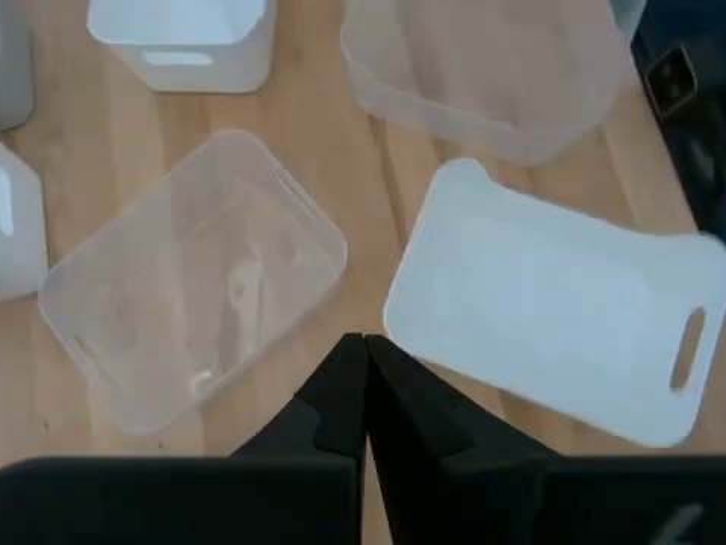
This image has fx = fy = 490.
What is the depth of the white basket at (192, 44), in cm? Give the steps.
Actual size ≈ 13.2 cm
Edge pixels: (108, 46), (273, 46)
Size in pixels = 273 - 108 = 165 px
Depth = focal length × actual size / size in pixels = 490 × 13.2 / 165 = 39.2 cm
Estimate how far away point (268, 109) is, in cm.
44.7
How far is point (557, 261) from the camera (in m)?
0.36
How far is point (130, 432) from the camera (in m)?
0.40
